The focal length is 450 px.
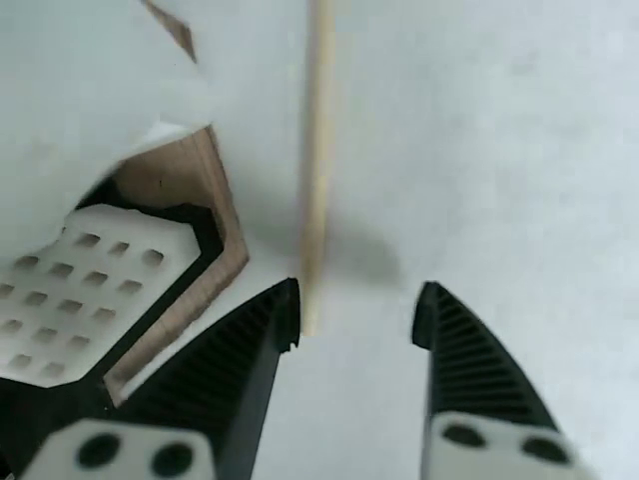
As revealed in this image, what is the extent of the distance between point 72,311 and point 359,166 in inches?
3.86

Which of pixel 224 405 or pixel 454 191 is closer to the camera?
pixel 224 405

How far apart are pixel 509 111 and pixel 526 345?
75 millimetres

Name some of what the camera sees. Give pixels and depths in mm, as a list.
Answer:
- single chopstick (317, 150): 141 mm

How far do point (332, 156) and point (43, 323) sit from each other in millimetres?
102

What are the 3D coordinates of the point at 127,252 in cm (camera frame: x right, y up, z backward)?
(-5.5, -0.6, -13.4)

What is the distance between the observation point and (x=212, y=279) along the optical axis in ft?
0.507

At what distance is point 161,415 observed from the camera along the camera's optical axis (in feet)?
0.275

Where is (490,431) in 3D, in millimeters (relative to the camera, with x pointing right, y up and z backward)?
(30, -33, -77)

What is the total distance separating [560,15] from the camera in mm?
124

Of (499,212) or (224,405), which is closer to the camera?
(224,405)

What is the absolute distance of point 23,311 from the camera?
139 mm

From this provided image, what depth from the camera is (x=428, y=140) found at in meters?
0.136

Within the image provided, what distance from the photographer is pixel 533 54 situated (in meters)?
0.128

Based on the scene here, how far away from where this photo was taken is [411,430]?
16.2 cm

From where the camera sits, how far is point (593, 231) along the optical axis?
0.139 metres
